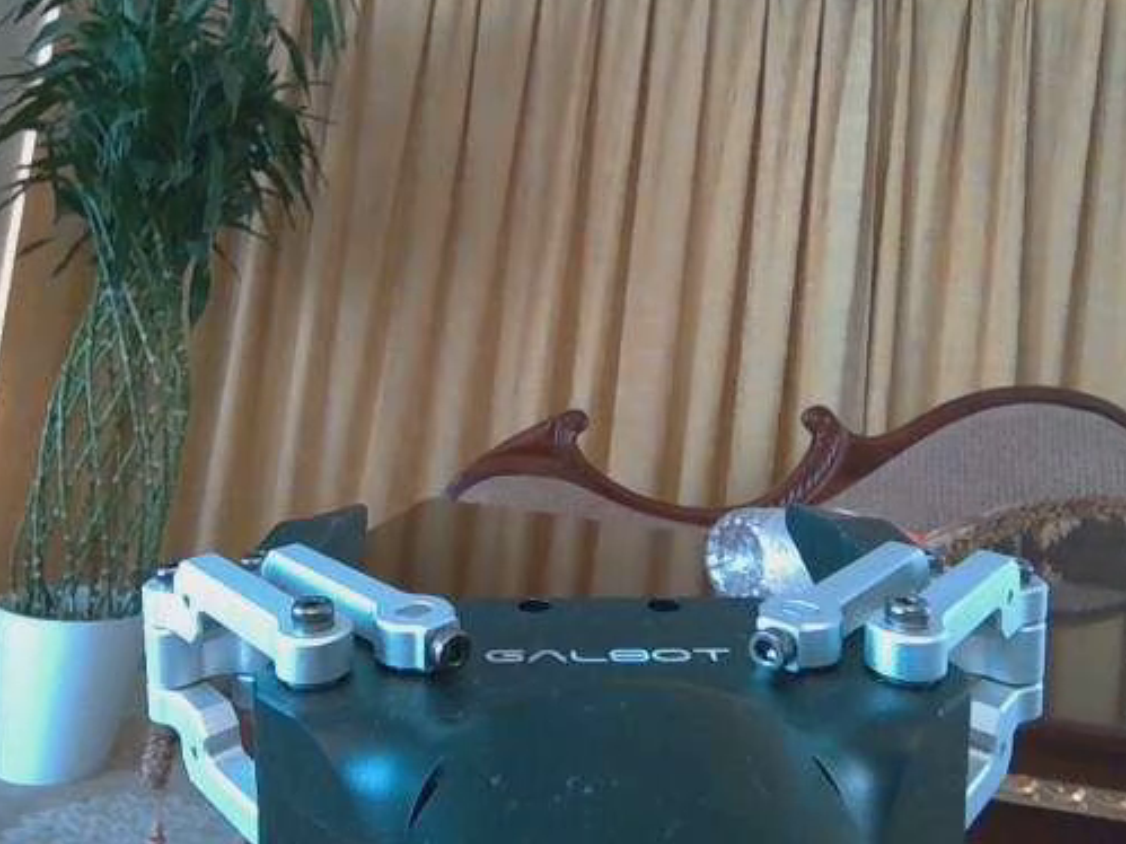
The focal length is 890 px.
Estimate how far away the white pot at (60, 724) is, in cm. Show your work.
Actual size ≈ 34.0 cm
Edge pixels: (56, 782), (69, 620)
Size in pixels = √((69 - 56)² + (782 - 620)²) = 163 px
Distance = focal length × actual size / size in pixels = 890 × 34.0 / 163 = 185.6 cm
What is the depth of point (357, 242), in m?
2.652
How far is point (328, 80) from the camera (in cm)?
269.7
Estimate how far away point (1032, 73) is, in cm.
258.9
